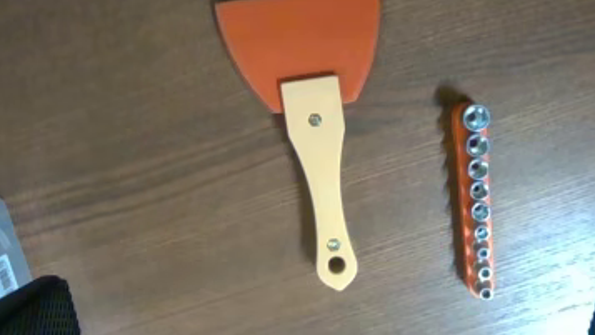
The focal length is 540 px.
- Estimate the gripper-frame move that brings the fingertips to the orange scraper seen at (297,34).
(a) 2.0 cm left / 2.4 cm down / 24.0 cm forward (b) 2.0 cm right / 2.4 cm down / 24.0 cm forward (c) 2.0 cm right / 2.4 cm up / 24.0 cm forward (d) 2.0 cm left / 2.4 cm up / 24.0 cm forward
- (a) 2.0 cm left / 2.4 cm down / 24.0 cm forward
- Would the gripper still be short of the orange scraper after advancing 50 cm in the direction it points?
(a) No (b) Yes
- (a) No
